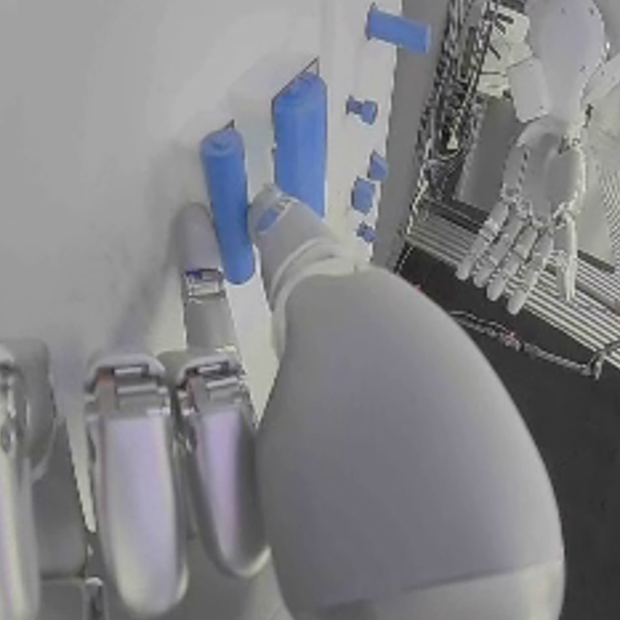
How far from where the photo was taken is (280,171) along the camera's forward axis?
15.5 centimetres

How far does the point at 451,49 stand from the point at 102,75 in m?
0.695

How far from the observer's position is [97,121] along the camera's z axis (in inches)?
3.45

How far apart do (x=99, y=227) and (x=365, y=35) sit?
210 mm

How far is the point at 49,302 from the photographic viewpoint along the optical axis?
0.092m

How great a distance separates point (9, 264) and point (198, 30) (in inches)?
3.43

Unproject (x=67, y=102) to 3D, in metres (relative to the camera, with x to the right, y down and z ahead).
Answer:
(-0.065, -0.045, 0.077)

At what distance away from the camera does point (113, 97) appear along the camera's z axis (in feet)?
0.294

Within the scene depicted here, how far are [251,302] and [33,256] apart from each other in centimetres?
13.9

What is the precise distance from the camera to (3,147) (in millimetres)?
66

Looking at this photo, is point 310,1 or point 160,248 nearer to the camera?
point 160,248

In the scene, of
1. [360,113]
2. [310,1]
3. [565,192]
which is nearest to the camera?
[310,1]

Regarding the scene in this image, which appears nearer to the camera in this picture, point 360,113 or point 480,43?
point 360,113

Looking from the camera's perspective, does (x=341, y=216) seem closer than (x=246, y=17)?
No

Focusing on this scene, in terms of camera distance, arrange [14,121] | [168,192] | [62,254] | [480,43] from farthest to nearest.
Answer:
[480,43] > [168,192] > [62,254] > [14,121]

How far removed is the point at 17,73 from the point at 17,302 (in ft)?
0.167

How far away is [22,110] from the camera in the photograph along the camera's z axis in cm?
6.7

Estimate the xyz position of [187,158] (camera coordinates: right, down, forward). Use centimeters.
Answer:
(-4.6, -4.6, 12.6)

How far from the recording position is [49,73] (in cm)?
7.0

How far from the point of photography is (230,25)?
119 millimetres

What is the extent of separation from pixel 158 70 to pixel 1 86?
0.051 meters

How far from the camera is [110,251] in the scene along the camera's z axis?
0.109 meters

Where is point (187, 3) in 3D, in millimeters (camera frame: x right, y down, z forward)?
(-40, -82, 99)
